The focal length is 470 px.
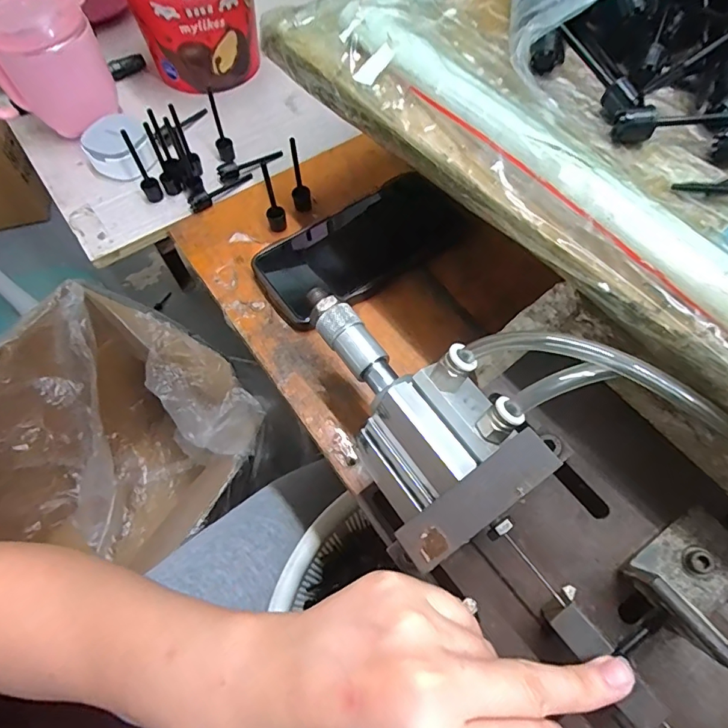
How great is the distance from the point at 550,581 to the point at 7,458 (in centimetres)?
84.3

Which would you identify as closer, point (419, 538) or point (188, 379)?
point (419, 538)

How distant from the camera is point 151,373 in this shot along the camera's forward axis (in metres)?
0.68

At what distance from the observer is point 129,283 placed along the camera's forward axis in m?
1.25

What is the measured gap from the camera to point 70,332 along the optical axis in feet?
2.30

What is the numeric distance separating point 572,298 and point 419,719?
0.23m

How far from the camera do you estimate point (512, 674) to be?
0.17 metres

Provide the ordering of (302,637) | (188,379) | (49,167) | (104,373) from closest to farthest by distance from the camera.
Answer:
(302,637) < (49,167) < (188,379) < (104,373)

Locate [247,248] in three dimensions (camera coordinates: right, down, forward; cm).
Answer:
(-9.3, -9.3, 37.4)

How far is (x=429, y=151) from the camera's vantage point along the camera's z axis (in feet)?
0.77

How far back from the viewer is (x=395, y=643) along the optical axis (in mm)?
157

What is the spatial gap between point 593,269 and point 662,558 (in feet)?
0.46

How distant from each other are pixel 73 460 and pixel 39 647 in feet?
2.40

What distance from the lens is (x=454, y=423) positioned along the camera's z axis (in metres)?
0.21

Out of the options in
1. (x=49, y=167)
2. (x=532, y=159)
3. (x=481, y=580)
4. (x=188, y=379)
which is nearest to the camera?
(x=532, y=159)

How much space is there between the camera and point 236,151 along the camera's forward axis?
424mm

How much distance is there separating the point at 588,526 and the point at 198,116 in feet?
1.55

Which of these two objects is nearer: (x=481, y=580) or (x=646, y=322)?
(x=646, y=322)

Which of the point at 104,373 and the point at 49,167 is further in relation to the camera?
the point at 104,373

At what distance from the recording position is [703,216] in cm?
20.7

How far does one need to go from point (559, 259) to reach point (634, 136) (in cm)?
8.0

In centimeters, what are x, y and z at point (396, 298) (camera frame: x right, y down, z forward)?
(2.5, -4.9, 34.9)

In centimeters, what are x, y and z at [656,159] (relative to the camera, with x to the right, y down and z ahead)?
(14.1, -9.9, 22.5)
